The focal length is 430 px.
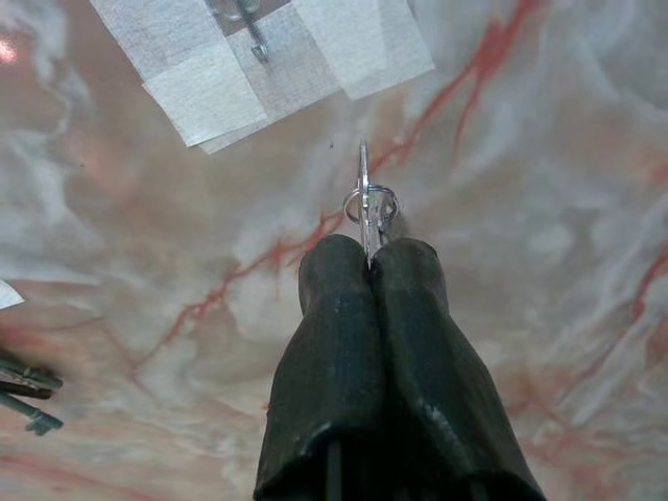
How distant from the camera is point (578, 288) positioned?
0.250m

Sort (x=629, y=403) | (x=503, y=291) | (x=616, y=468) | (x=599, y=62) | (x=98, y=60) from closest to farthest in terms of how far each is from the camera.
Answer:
(x=98, y=60) → (x=599, y=62) → (x=503, y=291) → (x=629, y=403) → (x=616, y=468)

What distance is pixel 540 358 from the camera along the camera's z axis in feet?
0.961

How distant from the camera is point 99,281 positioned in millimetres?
202

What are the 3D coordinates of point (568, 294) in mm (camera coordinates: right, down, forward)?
(141, 26, 252)

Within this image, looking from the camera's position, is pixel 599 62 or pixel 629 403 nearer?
pixel 599 62

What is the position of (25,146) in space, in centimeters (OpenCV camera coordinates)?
(-11.8, -4.0, 15.8)

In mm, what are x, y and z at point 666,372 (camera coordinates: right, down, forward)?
(260, 94, 326)

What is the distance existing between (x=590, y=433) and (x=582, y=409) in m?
0.053

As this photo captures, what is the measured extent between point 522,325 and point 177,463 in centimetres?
27.4

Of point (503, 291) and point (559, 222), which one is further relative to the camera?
point (503, 291)

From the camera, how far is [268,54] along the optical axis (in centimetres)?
14.9

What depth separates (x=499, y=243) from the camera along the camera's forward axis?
219 mm

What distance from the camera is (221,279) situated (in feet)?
0.695

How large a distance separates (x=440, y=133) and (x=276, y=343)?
0.150 metres

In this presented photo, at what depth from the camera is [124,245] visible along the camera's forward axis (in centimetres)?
19.2

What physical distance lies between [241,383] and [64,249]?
0.434 ft

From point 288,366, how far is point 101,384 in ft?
0.786

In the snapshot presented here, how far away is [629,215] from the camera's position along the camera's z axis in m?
0.217

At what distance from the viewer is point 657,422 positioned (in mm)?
383

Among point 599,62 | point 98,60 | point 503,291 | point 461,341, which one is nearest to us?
point 461,341

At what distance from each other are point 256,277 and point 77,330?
0.101 m

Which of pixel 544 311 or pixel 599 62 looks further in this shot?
pixel 544 311
